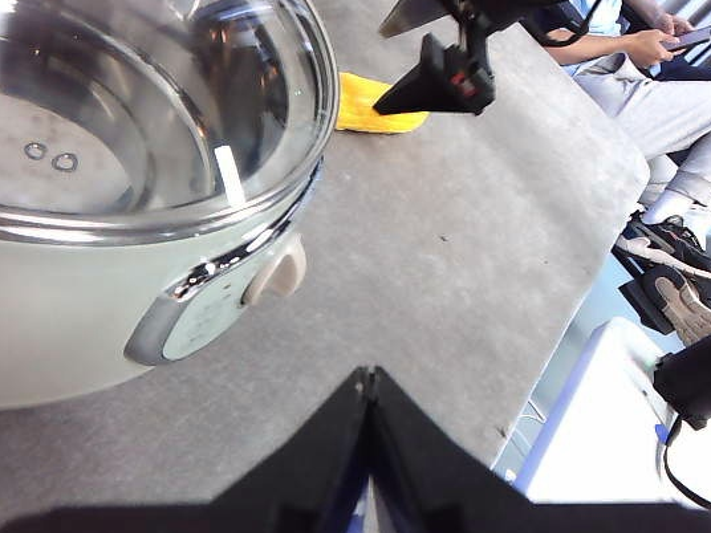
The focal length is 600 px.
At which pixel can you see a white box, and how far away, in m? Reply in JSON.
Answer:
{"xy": [597, 466], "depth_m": 0.432}

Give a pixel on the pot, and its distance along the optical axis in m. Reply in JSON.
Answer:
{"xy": [53, 333], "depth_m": 0.196}

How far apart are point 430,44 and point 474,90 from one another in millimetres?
48

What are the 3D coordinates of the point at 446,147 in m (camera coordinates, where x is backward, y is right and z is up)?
(-0.573, 0.087, 0.113)

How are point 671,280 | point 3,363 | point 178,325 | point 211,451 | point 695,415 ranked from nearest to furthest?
point 3,363
point 178,325
point 211,451
point 695,415
point 671,280

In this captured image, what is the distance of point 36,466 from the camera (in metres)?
0.253

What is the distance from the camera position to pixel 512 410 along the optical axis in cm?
41.8

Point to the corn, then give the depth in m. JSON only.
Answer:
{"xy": [362, 104], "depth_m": 0.487}

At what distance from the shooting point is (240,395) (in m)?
0.318

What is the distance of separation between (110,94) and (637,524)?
1.126 ft

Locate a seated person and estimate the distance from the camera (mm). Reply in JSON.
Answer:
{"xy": [637, 53], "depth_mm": 1399}

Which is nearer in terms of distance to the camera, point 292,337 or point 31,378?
point 31,378

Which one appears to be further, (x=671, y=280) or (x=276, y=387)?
(x=671, y=280)

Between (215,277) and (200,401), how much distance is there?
0.364 feet

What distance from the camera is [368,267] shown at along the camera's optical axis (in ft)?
1.392

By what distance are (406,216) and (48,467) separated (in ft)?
1.008

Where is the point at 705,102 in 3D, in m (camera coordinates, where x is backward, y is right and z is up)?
(-1.390, 0.812, 0.381)

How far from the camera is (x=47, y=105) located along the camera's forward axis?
0.329m

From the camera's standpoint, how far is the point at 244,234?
21.6 cm

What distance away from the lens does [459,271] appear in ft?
1.563

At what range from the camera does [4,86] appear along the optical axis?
32.0 cm
